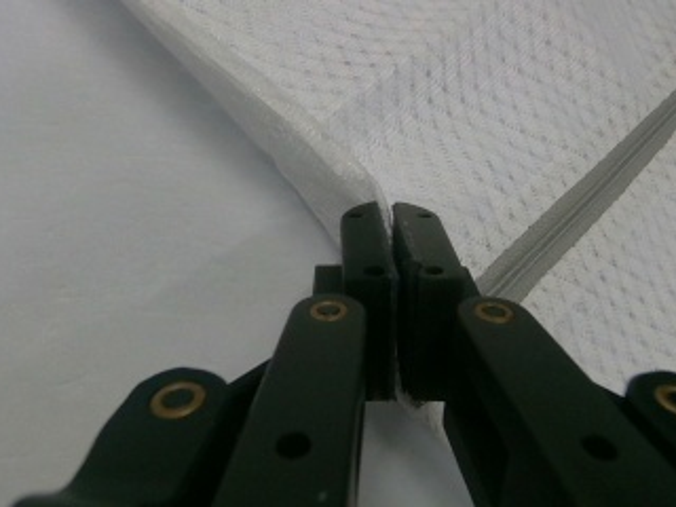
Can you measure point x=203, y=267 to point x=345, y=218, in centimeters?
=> 5.2 cm
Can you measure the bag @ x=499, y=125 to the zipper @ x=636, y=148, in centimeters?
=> 5.5 cm
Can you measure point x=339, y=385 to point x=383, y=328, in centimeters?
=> 2.8 cm
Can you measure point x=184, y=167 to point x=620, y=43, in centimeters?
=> 17.2 cm
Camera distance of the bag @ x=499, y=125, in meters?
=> 0.162 m
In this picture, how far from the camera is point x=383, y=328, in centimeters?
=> 8.7 cm
